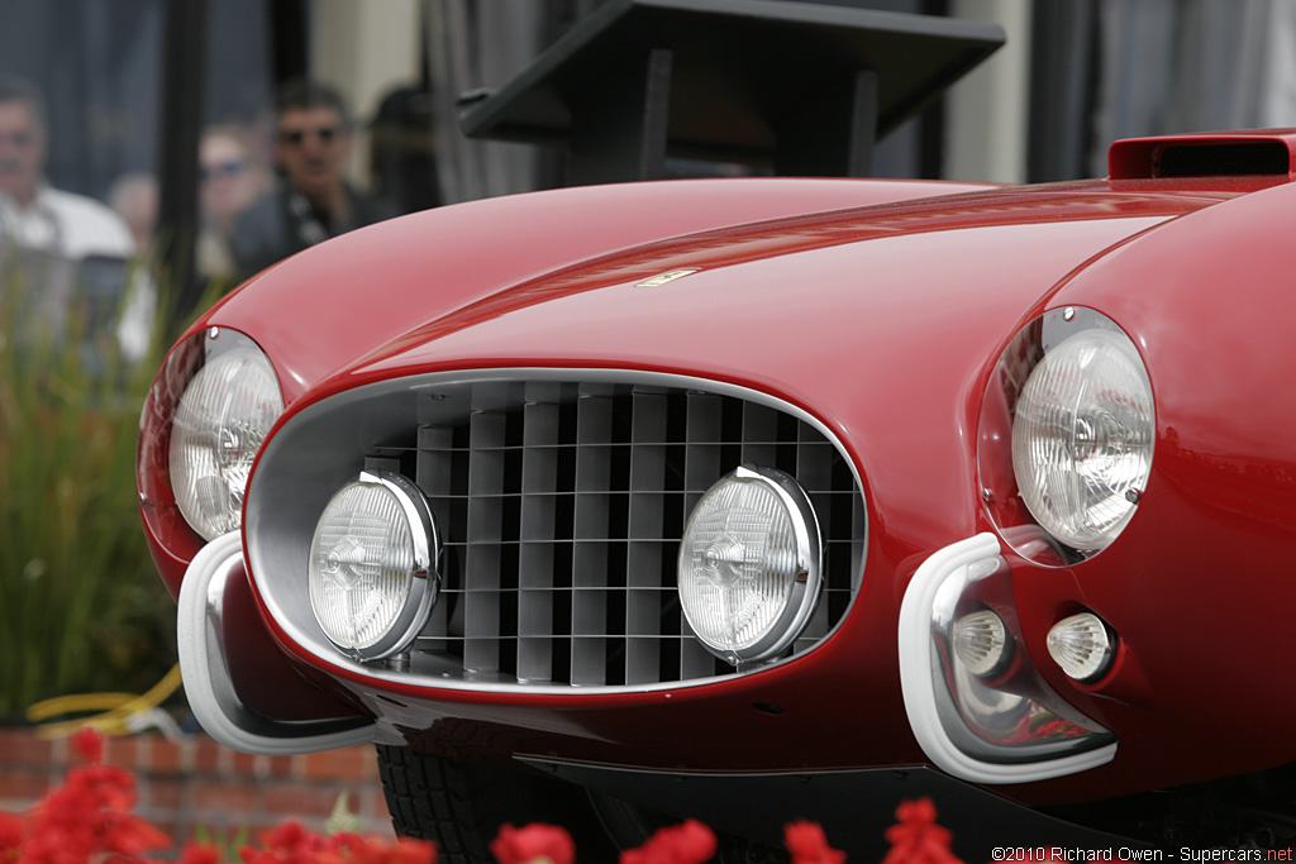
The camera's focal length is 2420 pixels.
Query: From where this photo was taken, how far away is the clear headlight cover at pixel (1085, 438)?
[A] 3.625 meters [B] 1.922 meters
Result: [B]
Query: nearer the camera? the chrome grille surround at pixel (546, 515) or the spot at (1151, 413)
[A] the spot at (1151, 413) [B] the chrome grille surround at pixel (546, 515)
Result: [A]
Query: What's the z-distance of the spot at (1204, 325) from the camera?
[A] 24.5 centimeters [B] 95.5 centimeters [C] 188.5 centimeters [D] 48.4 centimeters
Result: [C]
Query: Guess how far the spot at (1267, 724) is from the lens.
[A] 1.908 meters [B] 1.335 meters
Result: [A]
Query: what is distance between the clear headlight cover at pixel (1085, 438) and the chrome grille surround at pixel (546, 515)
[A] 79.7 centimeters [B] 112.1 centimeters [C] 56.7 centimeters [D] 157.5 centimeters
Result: [C]
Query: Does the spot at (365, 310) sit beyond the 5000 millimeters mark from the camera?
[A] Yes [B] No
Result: [B]
